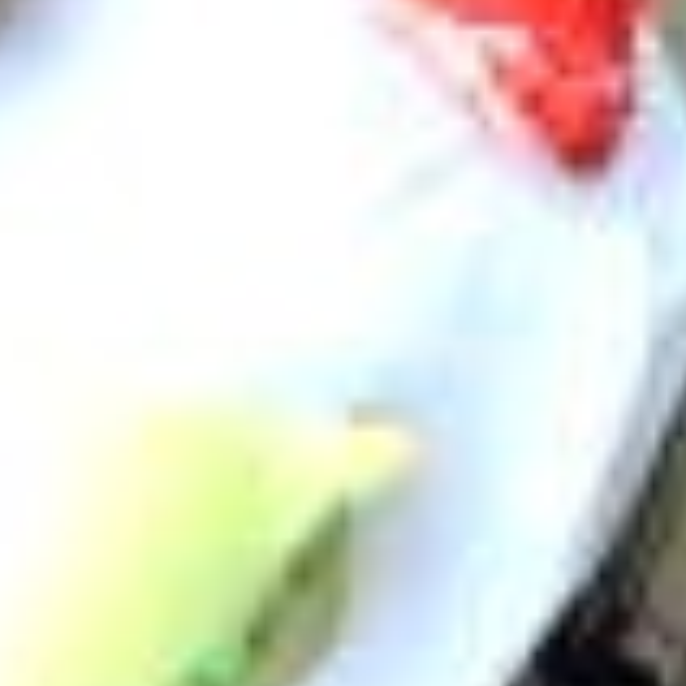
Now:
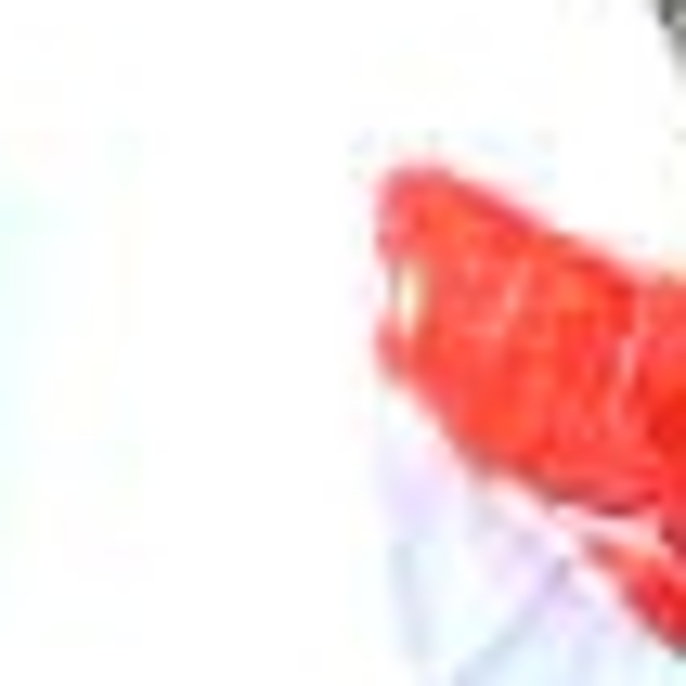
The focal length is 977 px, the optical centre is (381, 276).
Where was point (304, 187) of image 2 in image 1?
out of view
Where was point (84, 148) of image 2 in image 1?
out of view
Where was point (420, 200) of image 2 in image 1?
out of view
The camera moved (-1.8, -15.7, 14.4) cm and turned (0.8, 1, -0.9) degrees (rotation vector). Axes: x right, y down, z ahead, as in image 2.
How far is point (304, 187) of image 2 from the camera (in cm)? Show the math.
In image 1: out of view, so can't triangulate
Estimated depth ~ 26.2 cm
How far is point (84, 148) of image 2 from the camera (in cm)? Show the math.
In image 1: out of view, so can't triangulate
Estimated depth ~ 23.9 cm
